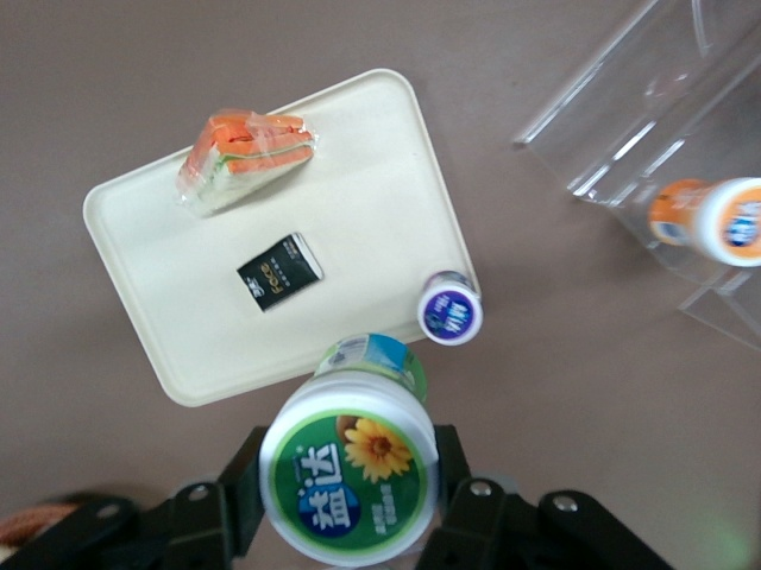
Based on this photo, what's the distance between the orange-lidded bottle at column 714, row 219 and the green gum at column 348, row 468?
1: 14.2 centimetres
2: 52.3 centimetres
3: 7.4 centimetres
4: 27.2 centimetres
4: 27.2 centimetres
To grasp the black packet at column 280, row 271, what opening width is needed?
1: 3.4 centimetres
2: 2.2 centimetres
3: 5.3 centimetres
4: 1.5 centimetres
3: 5.3 centimetres
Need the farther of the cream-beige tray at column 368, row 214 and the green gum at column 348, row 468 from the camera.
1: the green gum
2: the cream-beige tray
2: the cream-beige tray
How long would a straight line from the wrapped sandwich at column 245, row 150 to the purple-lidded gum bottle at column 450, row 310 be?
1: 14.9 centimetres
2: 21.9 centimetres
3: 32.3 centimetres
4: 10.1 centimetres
2: 21.9 centimetres
